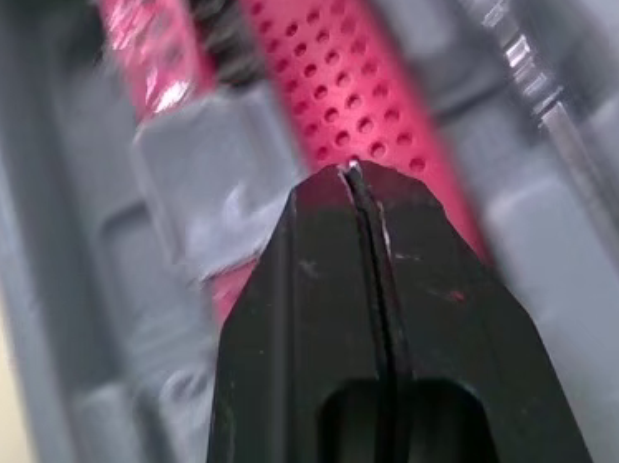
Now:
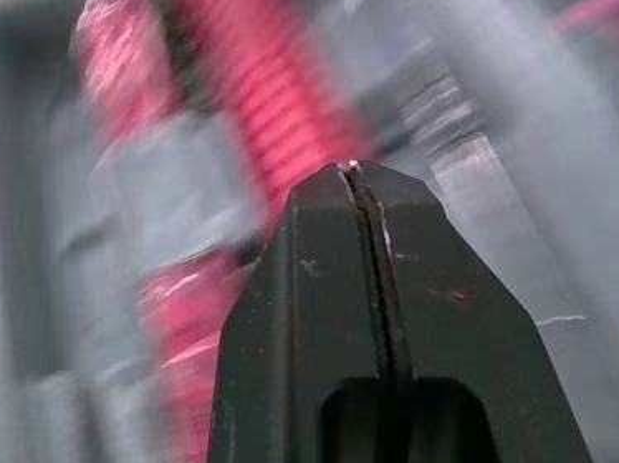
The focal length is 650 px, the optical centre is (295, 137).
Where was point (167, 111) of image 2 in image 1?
[198, 88]
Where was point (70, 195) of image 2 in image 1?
[99, 182]
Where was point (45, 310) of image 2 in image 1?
[87, 314]
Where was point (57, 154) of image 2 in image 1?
[78, 134]
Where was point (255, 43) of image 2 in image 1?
[294, 1]
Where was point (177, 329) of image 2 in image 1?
hidden
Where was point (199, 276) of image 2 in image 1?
hidden
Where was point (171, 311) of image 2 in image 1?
hidden
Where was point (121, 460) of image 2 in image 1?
out of view
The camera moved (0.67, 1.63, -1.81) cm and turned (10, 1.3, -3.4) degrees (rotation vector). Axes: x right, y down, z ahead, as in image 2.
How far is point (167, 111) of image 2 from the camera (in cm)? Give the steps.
Same point in image 1: (198, 88)
Lens distortion: small
Without the rotation = (198, 88) rotated by (-10, -1.3, 3.4) degrees = (182, 196)
Parallax in y = 196 - 111 = 85 px
Pixels from centre = 196 - 137 = 59 px
Depth = (focal length × move down - pixels from centre × move ahead) / parallax = (650 × 1.63 - 59 × (-1.81)) / 85 = (1059.5 - (-106.79)) / 85 = 1166.29 / 85 = 13.7 cm
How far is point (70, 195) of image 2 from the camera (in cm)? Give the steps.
Same point in image 1: (99, 182)
Lens distortion: small
Without the rotation = (99, 182) rotated by (-10, -1.3, 3.4) degrees = (71, 287)
Parallax in y = 287 - 195 = 92 px
Pixels from centre = 287 - 137 = 150 px
Depth = (focal length × move down - pixels from centre × move ahead) / parallax = (650 × 1.63 - 150 × (-1.81)) / 92 = (1059.5 - (-271.5)) / 92 = 1331 / 92 = 14.5 cm
